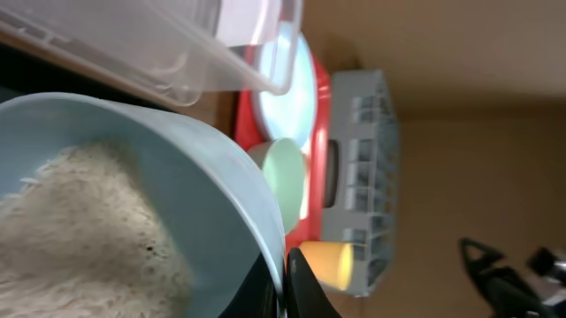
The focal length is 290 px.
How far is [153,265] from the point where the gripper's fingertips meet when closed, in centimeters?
6.8

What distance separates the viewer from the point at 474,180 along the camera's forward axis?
0.984 m

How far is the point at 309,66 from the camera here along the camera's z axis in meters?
0.477

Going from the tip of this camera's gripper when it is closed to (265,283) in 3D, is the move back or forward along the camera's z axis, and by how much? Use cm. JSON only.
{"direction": "back", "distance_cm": 2.7}

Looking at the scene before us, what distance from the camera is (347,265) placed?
17.97 inches

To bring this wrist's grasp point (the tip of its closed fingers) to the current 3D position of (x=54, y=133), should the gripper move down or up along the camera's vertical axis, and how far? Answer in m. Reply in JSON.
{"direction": "up", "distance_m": 0.044}

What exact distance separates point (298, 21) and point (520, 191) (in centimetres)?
105.5

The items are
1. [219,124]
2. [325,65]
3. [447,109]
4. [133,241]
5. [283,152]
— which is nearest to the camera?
[133,241]

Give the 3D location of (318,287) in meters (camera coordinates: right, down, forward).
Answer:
(0.008, 0.029, 0.066)

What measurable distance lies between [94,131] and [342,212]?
1.745ft

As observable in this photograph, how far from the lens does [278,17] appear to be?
9.02 inches

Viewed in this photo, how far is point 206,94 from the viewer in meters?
0.289

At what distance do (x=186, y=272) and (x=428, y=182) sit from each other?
3.536 ft

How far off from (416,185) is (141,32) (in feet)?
3.533

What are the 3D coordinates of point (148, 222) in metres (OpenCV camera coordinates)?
(-0.061, 0.028, 0.129)

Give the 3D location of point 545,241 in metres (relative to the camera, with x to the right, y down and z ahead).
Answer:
(0.807, 0.252, 0.875)

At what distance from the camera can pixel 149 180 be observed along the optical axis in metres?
0.127

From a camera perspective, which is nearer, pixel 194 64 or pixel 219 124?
pixel 194 64

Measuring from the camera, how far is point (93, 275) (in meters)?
0.121

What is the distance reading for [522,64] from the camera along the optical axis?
0.670m

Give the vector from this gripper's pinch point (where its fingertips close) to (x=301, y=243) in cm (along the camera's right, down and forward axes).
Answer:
(3.2, 11.2, 40.7)

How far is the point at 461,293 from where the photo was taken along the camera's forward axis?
0.941 m

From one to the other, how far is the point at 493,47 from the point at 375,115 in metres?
0.302

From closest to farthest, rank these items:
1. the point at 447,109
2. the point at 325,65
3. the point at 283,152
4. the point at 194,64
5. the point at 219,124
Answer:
the point at 194,64, the point at 219,124, the point at 283,152, the point at 325,65, the point at 447,109

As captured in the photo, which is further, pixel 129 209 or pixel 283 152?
pixel 283 152

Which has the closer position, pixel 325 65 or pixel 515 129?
pixel 325 65

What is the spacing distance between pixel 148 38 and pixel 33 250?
4.72 inches
